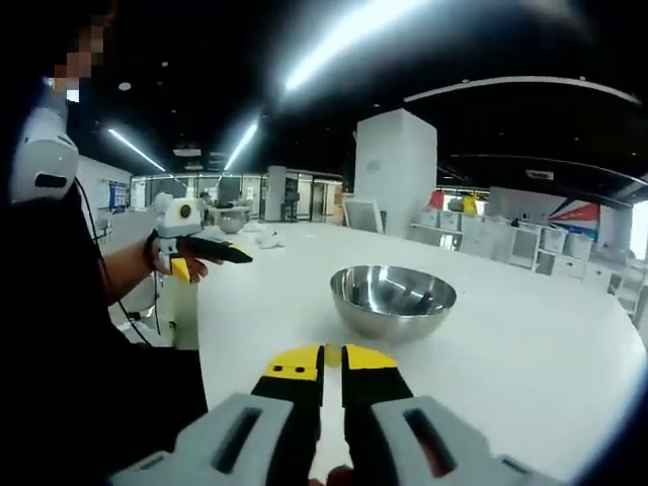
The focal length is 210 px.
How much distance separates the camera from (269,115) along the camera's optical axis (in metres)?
3.56

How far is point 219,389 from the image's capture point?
17.7cm

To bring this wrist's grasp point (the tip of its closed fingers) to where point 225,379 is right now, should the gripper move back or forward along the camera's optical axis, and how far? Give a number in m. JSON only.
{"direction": "forward", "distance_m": 0.069}

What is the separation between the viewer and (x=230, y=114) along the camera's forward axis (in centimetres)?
330.6

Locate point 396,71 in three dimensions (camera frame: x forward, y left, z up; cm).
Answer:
(204.0, -80.6, 227.5)

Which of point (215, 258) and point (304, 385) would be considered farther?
point (215, 258)

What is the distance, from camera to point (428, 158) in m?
3.31

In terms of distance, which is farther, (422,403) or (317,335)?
(317,335)

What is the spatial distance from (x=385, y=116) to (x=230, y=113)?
2944 millimetres

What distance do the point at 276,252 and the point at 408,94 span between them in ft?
10.62

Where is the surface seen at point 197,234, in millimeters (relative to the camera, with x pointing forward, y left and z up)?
(341, 257, 18)

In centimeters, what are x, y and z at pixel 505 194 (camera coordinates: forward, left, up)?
(550.7, -590.0, 170.6)

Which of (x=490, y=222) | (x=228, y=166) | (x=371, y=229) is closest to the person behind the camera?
(x=371, y=229)

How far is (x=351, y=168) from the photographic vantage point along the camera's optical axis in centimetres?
400.4

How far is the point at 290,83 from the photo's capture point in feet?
7.16

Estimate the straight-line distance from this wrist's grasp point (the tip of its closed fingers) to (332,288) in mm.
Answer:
183

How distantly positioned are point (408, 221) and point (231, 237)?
2662 mm

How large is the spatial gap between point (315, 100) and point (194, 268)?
3.67 m

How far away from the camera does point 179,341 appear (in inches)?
43.05

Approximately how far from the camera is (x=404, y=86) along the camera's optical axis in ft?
7.83

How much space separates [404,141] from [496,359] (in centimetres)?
328.1

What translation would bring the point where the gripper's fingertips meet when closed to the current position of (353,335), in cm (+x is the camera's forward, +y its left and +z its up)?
(19.8, -1.9, -9.4)

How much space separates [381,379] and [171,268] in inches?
13.60

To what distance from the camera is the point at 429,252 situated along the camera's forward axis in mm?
1025

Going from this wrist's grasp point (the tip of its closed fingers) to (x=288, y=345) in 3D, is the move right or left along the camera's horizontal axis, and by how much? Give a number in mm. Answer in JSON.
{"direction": "left", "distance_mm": 81}

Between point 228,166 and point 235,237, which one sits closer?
point 235,237

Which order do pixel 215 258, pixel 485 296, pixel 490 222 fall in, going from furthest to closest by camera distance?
1. pixel 490 222
2. pixel 485 296
3. pixel 215 258
